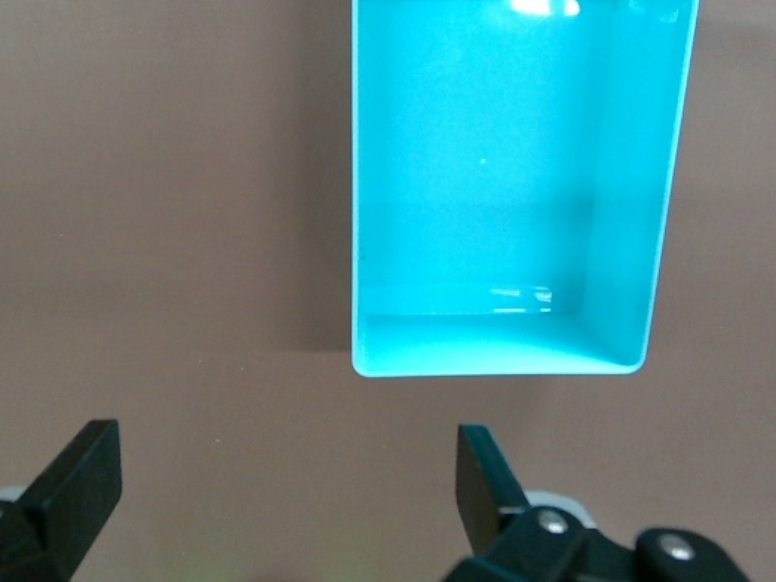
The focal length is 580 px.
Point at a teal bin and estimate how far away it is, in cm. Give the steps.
Pixel: (521, 77)
Edges: (353, 163), (672, 163)
Size in pixels = 672 − 353 = 319 px
Physical size ≈ 25.7 cm
Depth = focal length × physical size ÷ size in pixels = 580 × 25.7 ÷ 319 = 46.7 cm
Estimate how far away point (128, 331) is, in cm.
57.3
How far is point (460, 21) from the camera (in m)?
0.498
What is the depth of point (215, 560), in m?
0.649
